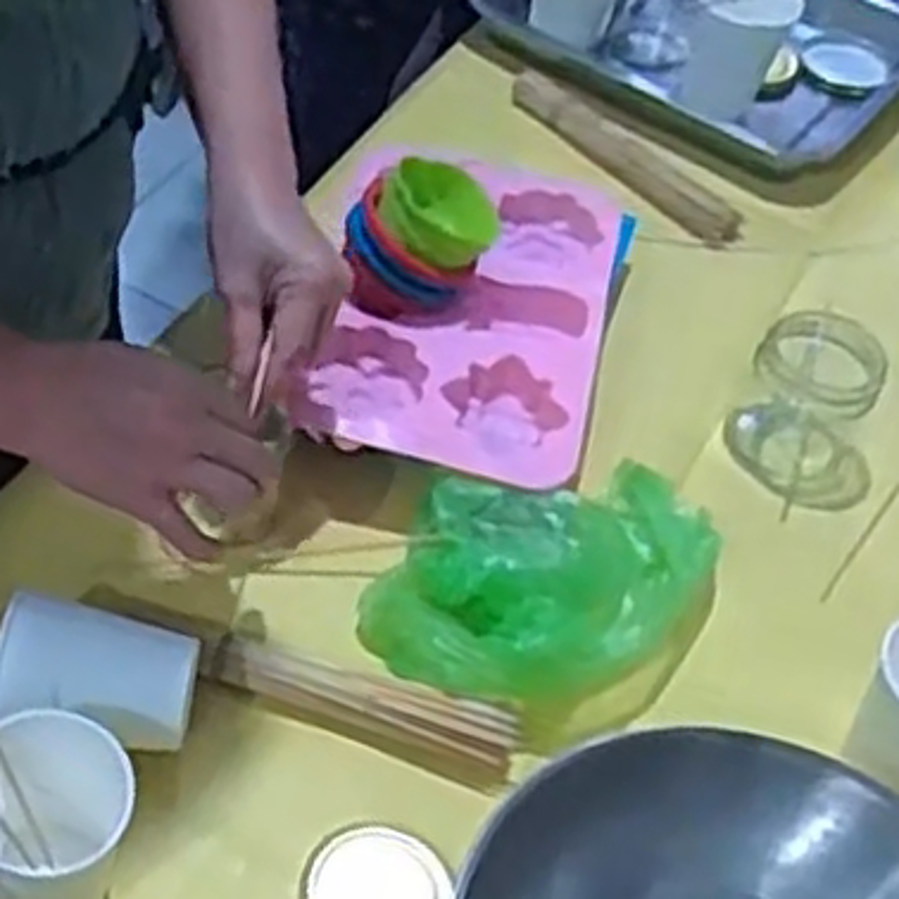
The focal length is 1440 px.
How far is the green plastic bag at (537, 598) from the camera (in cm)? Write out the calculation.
Opposite edges: (358, 601), (715, 569)
Actual span ≈ 18.7 cm
Span in pixels = √((715 − 358)² + (601 − 569)²) = 358 px
Distance from the camera = focal length × actual span / span in pixels = 1440 × 18.7 / 358 = 75.2 cm
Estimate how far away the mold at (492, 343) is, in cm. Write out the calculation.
Opposite edges: (508, 167), (429, 463)
Actual span ≈ 17.8 cm
Span in pixels = √((508 − 429)² + (463 − 167)²) = 306 px
Distance from the camera = focal length × actual span / span in pixels = 1440 × 17.8 / 306 = 83.8 cm
